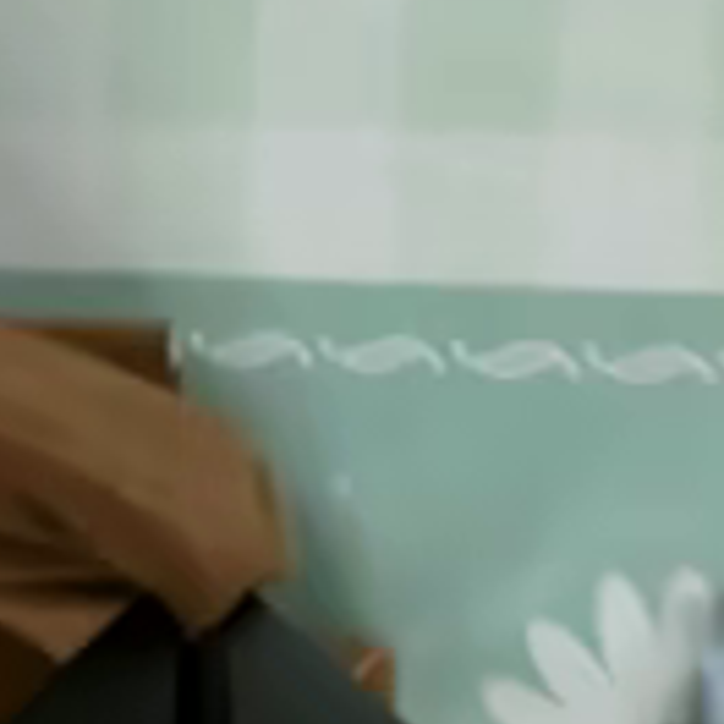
Which has the larger distance to the camera, the spot at pixel column 496, row 523 or the spot at pixel column 255, row 710? Answer in a sentence.
Answer:
The spot at pixel column 496, row 523 is deeper.
How far is the spot at pixel column 112, row 68 from me, looking through this camera? Answer in a sentence.
Answer:
I'd say 35.5 centimeters.
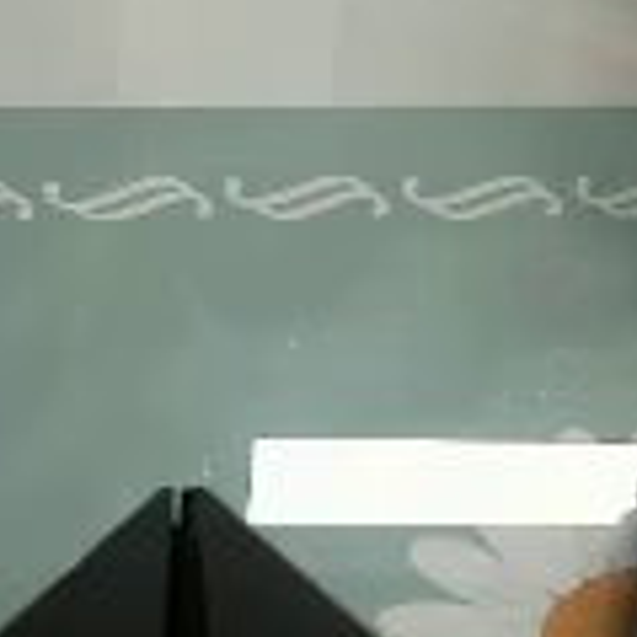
Which has the larger distance to the camera, the spot at pixel column 623, row 532 or the spot at pixel column 388, row 34? Answer in a sentence.
Answer:
The spot at pixel column 623, row 532 is deeper.
How far is the spot at pixel column 45, row 50 from me, looking through this camera? Answer in a sentence.
Answer:
I'd say 23.8 centimeters.
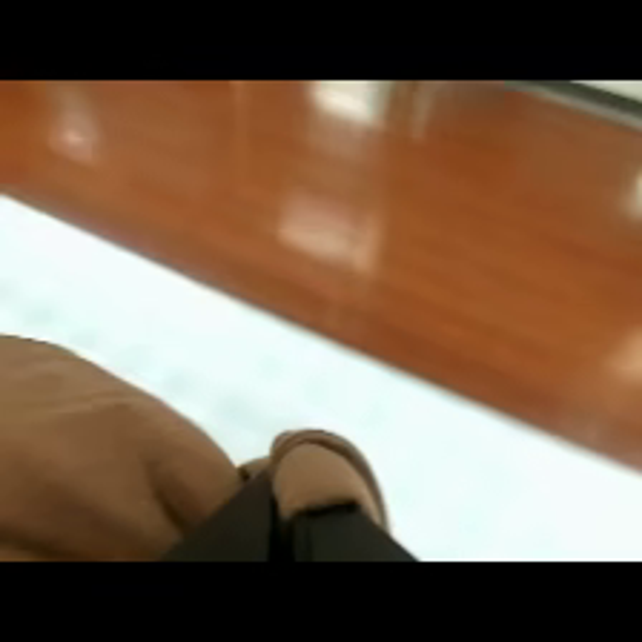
Which has the larger distance to the camera, the spot at pixel column 44, row 308 or the spot at pixel column 637, row 273? Answer in a sentence.
Answer:
The spot at pixel column 44, row 308 is deeper.
How far is the spot at pixel column 313, row 308 from me, looking through this camera? Answer in a sentence.
Answer:
I'd say 84.5 centimeters.
